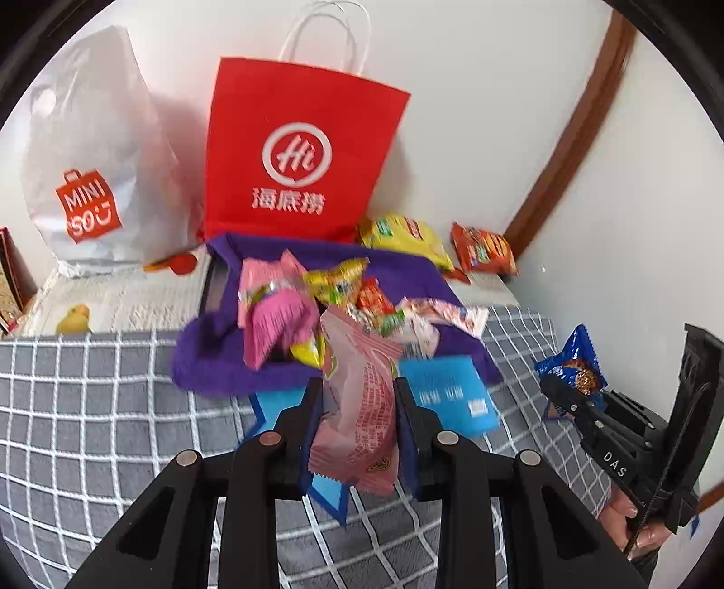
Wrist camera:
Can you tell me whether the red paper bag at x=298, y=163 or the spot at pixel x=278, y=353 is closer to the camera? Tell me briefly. Closer: the spot at pixel x=278, y=353
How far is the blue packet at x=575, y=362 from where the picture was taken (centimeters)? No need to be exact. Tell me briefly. Somewhere near 16 cm.
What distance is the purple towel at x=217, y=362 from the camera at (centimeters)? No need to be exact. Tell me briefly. Estimated at 21 cm.
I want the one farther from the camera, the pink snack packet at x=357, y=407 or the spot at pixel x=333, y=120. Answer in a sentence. The spot at pixel x=333, y=120 sits farther back.
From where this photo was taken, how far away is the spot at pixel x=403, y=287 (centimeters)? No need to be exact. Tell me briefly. About 42 cm from the camera.
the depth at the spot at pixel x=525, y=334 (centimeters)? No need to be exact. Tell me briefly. 46 cm, roughly.
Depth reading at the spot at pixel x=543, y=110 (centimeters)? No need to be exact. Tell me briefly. Approximately 37 cm.
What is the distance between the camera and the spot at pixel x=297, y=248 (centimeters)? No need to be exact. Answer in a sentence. I'd estimate 38 cm.
